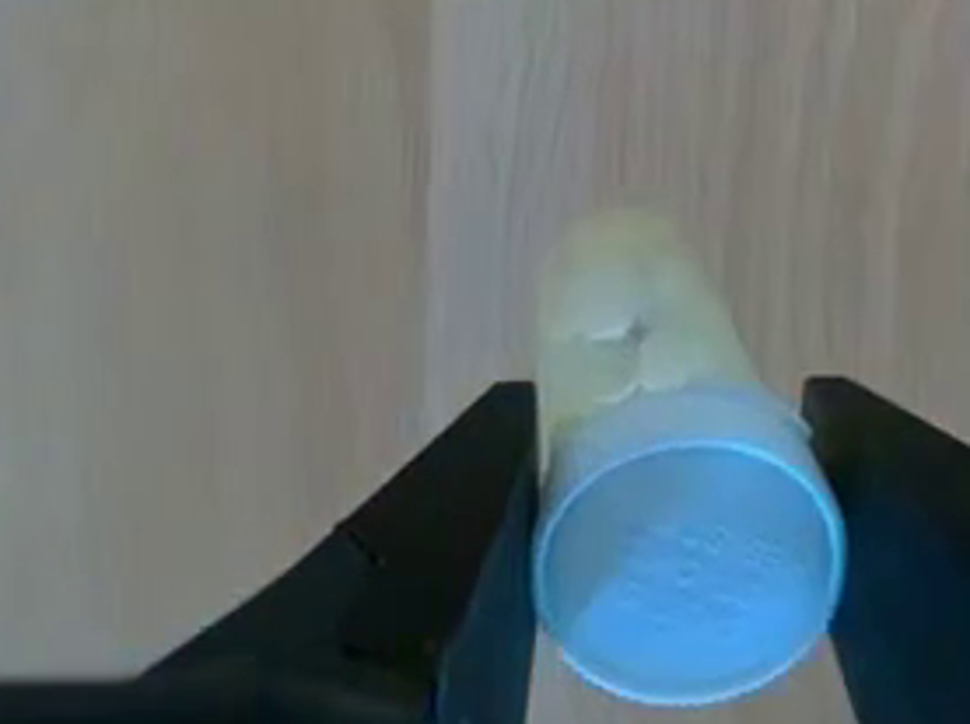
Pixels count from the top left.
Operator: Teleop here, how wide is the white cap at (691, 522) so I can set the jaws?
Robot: 2.4 cm
